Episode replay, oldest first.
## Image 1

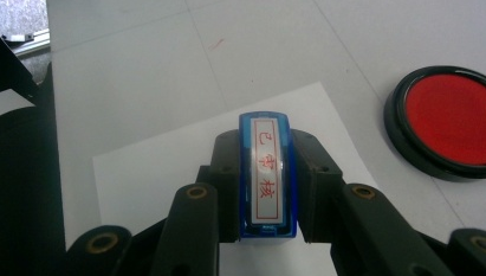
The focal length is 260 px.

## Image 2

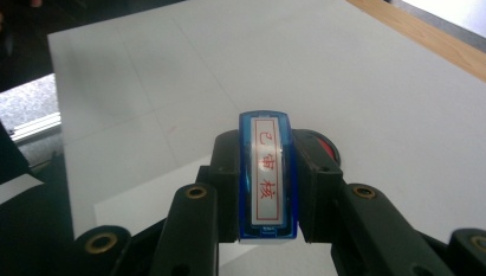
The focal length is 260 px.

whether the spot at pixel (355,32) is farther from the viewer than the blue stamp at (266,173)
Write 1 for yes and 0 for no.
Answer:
1
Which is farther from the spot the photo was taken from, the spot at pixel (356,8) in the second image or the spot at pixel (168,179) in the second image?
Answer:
The spot at pixel (356,8) in the second image is further away.
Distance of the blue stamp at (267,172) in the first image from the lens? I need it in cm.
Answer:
It's about 8.1 cm away.
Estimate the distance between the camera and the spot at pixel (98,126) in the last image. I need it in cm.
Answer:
Estimated at 30.6 cm.
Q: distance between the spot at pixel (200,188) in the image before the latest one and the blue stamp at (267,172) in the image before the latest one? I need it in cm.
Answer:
roughly 2.2 cm
